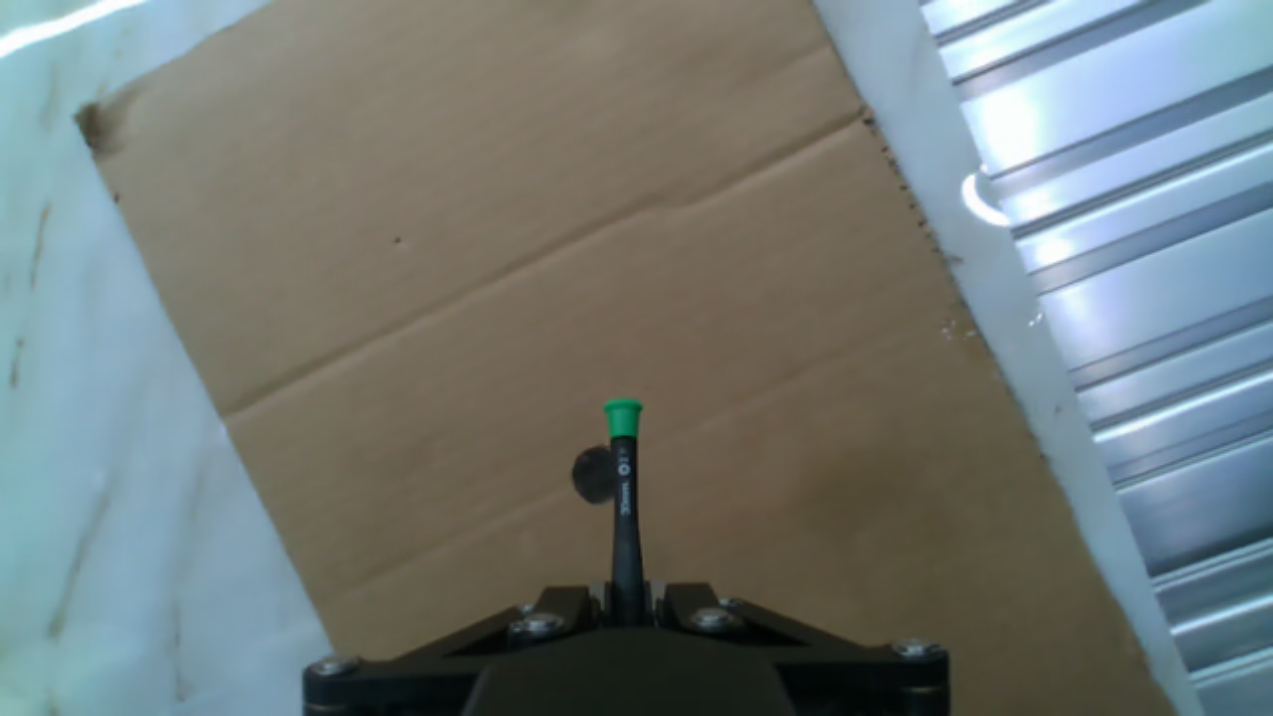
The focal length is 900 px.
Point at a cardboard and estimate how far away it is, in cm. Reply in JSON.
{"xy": [502, 211], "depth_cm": 35.9}
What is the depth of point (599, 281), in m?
0.356
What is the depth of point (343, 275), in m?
0.368
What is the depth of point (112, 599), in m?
0.392
